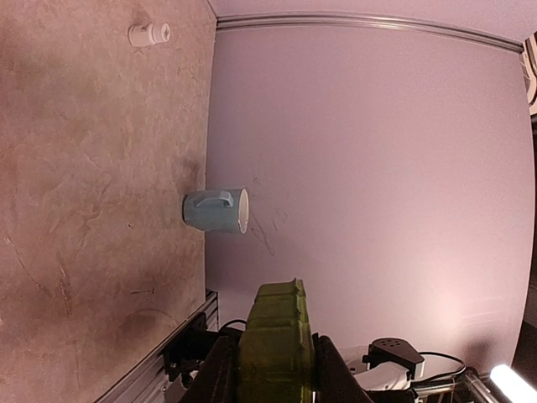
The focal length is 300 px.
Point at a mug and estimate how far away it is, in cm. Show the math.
Location: (210, 210)
Endpoints: (216, 190), (216, 231)
Span in the image = 231 - 190 = 41 px
True span ≈ 7.5 cm
Distance from the camera = focal length × true span / span in the image = 300 × 7.5 / 41 = 54.9 cm
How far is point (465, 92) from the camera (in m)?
0.655
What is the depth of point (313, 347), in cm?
8.7
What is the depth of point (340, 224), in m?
0.705
